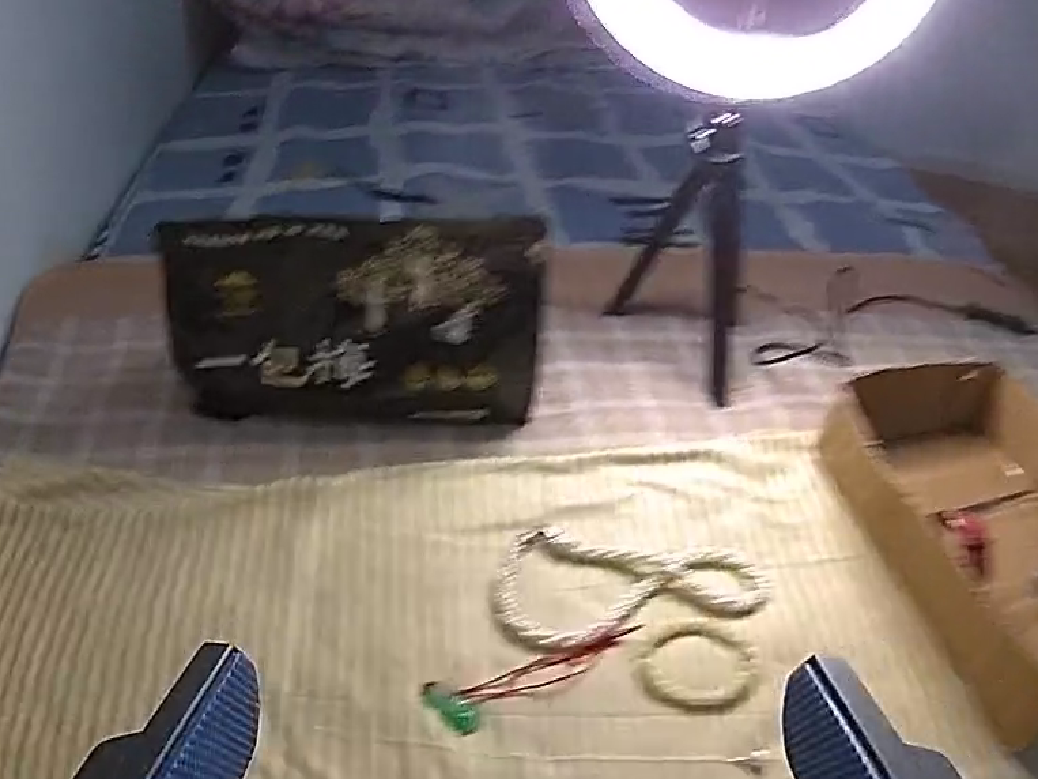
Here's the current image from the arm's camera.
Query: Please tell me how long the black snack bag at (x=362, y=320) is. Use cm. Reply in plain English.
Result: The longest side of the black snack bag at (x=362, y=320) is approximately 23.2 cm.
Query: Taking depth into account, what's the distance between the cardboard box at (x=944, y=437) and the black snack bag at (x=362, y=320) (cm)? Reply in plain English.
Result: distance from the cardboard box at (x=944, y=437) to the black snack bag at (x=362, y=320) is roughly 42.5 cm
